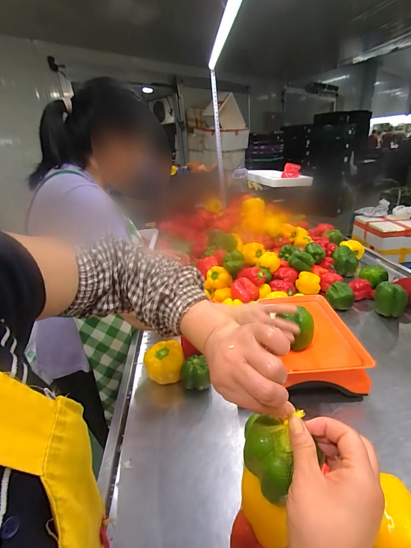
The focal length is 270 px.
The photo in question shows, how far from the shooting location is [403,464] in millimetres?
471

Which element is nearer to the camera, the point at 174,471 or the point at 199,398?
the point at 174,471

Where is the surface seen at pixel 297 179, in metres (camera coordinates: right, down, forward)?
(0.731, -0.743, 2.101)

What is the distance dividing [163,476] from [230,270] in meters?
0.648

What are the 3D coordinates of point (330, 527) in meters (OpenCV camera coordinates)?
(0.089, 0.180, 0.187)

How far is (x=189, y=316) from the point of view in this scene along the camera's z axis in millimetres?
332

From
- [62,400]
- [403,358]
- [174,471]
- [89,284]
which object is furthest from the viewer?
[403,358]

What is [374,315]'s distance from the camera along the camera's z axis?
2.883ft

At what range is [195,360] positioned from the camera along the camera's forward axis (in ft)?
2.171

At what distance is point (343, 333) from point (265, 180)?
1.746m

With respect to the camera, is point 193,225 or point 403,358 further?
point 193,225

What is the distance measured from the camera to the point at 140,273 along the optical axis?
0.358m

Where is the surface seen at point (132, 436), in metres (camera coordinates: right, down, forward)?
(-0.153, 0.343, 0.567)

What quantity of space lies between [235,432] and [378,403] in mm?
326

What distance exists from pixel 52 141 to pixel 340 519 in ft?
2.878

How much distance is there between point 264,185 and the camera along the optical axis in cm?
214.9

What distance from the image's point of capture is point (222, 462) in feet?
1.644

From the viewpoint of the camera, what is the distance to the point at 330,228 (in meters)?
1.452

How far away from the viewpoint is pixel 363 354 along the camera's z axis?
551 millimetres

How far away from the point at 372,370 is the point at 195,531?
522 millimetres

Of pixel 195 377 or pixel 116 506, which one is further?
pixel 195 377

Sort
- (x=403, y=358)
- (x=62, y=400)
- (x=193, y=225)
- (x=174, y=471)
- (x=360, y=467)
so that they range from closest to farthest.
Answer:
(x=360, y=467) → (x=62, y=400) → (x=174, y=471) → (x=403, y=358) → (x=193, y=225)

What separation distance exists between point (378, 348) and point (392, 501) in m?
0.475
